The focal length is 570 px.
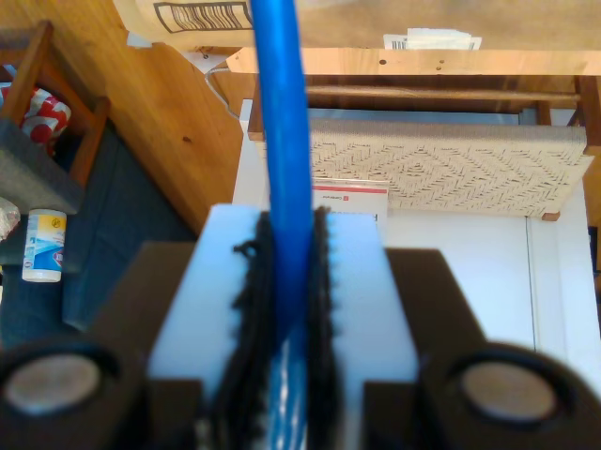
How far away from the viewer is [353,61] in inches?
24.01

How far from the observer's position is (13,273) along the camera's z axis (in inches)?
80.29

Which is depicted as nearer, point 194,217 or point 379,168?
point 379,168

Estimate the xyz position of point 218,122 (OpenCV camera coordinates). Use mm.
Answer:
(-353, -399, 2266)

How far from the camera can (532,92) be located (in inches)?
68.87

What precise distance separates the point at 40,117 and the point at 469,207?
147.4 centimetres

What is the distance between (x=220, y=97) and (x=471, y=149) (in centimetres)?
96.2

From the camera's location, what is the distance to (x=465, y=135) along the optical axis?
1.550 meters

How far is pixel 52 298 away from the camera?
2.024m

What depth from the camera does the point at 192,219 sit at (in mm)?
3048

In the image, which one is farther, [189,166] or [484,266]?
[189,166]

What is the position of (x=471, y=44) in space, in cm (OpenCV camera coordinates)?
(12.1, -13.2, 42.5)

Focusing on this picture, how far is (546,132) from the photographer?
1.542 meters

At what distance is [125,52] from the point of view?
196.6cm

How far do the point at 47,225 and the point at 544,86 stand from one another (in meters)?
1.690

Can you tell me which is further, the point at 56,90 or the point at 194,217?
the point at 194,217

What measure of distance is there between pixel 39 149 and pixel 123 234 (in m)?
0.679

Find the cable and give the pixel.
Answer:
(282, 112)
